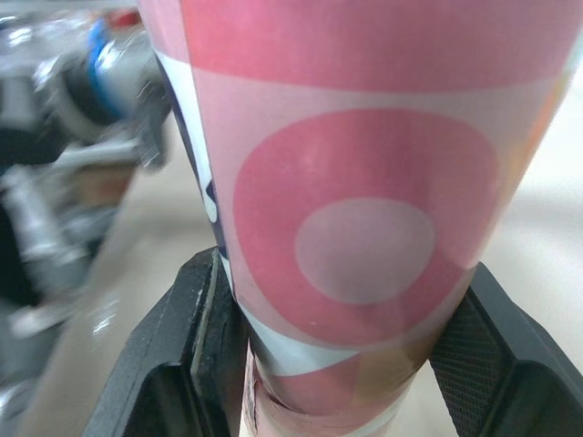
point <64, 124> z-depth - 27.2cm.
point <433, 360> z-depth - 7.4cm.
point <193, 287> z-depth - 6.7cm.
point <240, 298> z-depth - 6.4cm.
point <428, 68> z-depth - 4.3cm.
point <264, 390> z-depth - 7.8cm.
